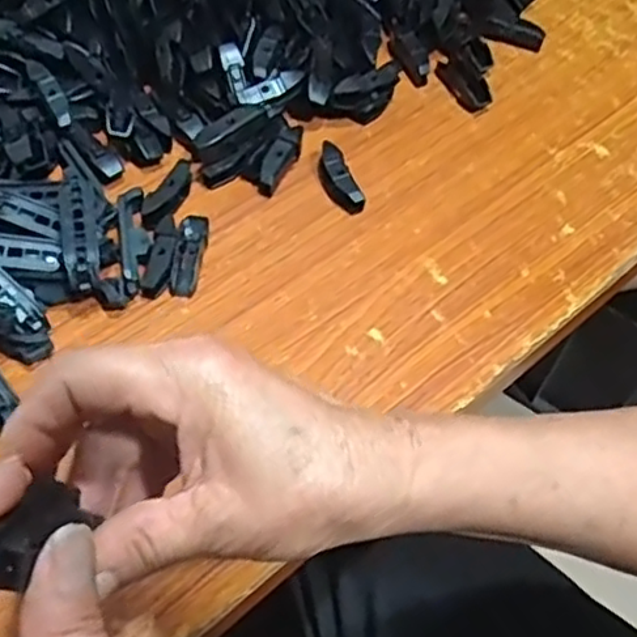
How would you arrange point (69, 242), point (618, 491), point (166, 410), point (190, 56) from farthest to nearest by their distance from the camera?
point (190, 56) → point (69, 242) → point (618, 491) → point (166, 410)

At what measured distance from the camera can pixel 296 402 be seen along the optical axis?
254 millimetres

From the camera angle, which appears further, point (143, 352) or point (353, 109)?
point (353, 109)

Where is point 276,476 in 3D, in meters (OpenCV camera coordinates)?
(-0.013, 0.050, 0.244)

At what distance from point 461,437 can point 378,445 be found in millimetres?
32

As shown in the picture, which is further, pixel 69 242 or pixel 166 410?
pixel 69 242

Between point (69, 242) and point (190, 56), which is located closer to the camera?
point (69, 242)

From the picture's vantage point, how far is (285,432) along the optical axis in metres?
0.247

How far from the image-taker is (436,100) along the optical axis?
546 mm

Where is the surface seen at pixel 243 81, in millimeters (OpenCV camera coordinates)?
(-49, -155, 515)

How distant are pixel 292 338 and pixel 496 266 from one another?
13.2 cm

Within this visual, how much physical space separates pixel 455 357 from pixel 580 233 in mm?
123

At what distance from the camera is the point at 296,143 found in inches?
19.58

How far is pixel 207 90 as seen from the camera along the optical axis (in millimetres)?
520

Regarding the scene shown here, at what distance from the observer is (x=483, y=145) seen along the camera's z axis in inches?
20.59

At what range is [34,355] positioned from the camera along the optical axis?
16.14 inches

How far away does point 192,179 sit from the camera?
0.494 meters

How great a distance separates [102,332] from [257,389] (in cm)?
20.5

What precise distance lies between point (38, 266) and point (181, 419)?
22.5cm

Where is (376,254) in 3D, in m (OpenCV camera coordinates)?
(0.034, -0.038, 0.469)

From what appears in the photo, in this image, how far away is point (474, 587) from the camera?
1.532 ft

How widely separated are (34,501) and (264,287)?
230 millimetres

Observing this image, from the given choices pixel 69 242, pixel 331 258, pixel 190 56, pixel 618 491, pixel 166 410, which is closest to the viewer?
pixel 166 410
